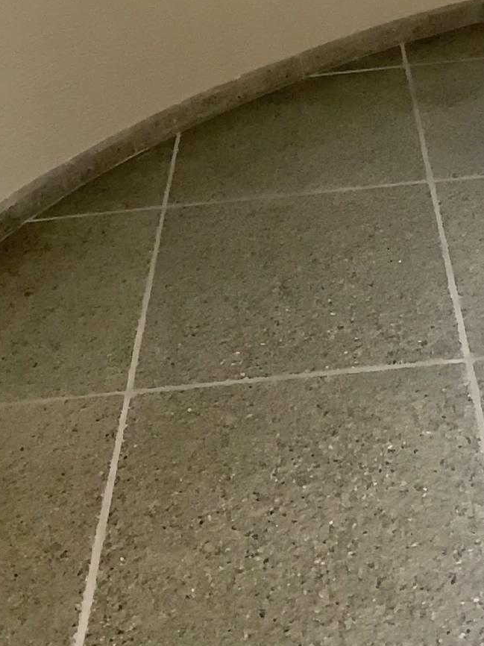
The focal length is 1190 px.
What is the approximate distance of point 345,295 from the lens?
2573 millimetres

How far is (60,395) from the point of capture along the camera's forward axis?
7.95 feet

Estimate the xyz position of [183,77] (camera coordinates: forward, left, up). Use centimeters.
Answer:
(331, 17, 69)

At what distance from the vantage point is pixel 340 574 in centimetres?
194

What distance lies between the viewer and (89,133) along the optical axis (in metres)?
3.15

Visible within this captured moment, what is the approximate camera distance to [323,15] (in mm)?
3513

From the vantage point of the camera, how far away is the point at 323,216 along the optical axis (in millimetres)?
2851

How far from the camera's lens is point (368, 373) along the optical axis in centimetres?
235

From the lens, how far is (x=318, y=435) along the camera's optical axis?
2.22 meters

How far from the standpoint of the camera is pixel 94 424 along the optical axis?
234cm
